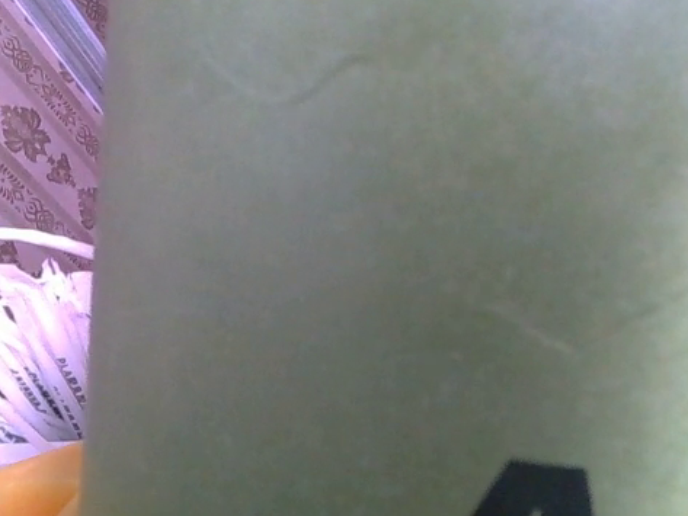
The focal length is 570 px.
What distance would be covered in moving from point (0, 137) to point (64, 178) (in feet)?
0.31

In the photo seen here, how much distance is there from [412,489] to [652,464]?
0.83 inches

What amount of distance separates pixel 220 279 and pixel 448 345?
0.02m

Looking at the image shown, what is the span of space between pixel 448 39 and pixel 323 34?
1.0 cm

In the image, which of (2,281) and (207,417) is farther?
(2,281)

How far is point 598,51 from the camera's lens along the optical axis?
0.04 meters

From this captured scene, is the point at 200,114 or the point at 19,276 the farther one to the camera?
the point at 19,276

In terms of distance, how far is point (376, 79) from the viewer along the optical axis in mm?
47

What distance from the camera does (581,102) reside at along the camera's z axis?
0.148 feet

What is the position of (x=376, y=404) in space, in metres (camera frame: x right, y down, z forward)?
(0.003, 0.013, 0.051)

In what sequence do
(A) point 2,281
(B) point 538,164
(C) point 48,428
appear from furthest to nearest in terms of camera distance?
(C) point 48,428 > (A) point 2,281 > (B) point 538,164

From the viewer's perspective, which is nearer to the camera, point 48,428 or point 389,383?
point 389,383

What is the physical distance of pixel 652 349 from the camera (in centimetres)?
4.7

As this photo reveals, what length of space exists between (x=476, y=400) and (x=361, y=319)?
0.041 ft

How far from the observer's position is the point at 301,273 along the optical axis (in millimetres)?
51

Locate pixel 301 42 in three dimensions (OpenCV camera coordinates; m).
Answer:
(-0.004, -0.018, 0.048)

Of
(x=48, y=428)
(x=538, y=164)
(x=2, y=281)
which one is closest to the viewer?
(x=538, y=164)

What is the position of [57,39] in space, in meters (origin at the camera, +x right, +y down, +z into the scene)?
(-0.370, -0.282, 0.726)

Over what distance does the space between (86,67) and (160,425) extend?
823 mm

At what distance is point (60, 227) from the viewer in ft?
2.35

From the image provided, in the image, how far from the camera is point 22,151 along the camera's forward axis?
2.207 feet

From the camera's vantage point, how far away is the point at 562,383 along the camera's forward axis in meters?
0.05

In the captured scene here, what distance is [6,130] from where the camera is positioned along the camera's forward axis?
2.147 feet
